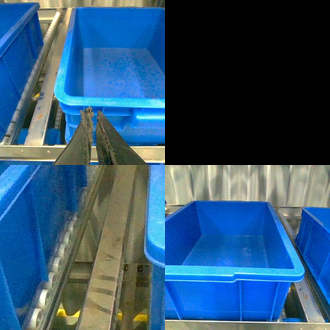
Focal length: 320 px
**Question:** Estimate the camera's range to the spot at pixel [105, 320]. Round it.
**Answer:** Approx. 35 centimetres.

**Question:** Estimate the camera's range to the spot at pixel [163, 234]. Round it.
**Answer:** Approx. 21 centimetres.

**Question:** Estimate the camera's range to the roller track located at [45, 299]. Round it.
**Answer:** Approx. 40 centimetres.

